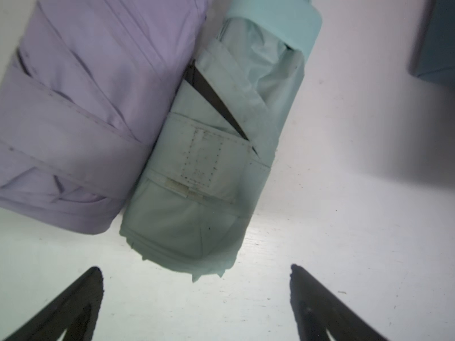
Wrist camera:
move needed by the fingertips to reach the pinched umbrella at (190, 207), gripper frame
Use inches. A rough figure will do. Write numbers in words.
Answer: zero inches to the left / one inch up / one inch forward
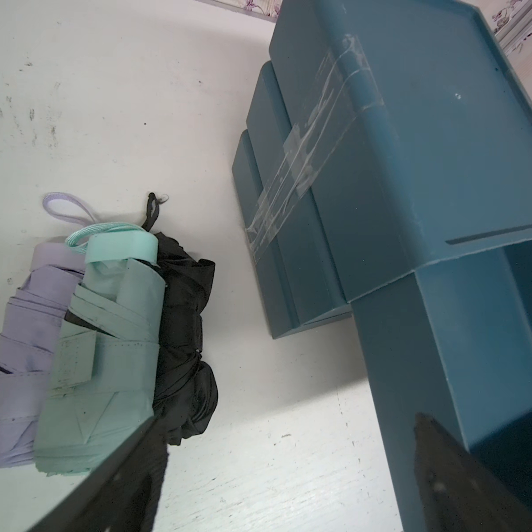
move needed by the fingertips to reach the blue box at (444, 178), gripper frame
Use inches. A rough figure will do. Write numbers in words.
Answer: three inches to the right / two inches up / four inches forward
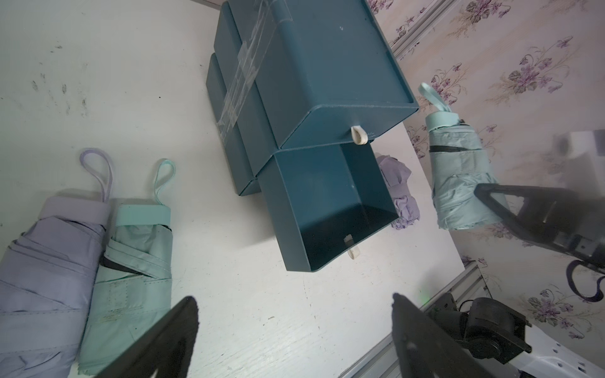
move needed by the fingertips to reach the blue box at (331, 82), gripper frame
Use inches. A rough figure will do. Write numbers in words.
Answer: one inch to the right / three inches up / six inches forward
